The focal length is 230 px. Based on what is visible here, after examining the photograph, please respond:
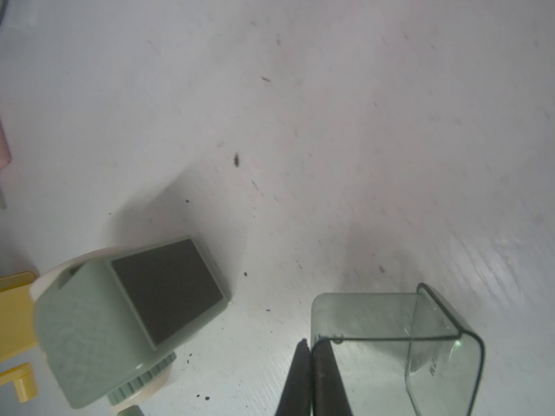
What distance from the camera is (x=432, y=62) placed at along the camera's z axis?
0.314 feet

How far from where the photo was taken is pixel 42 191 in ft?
0.659

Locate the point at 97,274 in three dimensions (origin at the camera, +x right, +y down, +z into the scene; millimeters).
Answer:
(-76, 26, 103)

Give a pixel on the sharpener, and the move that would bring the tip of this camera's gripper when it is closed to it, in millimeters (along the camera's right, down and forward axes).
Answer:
(123, 324), offset (-76, -7, 8)

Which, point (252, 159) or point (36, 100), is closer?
point (252, 159)

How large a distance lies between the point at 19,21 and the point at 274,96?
0.217m

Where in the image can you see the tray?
[397,342]

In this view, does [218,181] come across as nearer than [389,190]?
No

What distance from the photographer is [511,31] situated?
0.085 metres

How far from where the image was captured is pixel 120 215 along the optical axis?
0.172 m

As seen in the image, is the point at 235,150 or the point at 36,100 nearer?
the point at 235,150

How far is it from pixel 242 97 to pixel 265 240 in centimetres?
7.4

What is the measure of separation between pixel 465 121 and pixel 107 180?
0.704ft

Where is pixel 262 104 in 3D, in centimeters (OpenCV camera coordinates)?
(-0.8, -5.1, 12.5)

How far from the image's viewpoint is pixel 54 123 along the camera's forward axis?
188 millimetres

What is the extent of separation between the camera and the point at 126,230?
17.1 centimetres

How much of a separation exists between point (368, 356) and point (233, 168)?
0.117m

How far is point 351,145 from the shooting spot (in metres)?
0.111

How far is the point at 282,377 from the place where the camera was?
0.455 feet
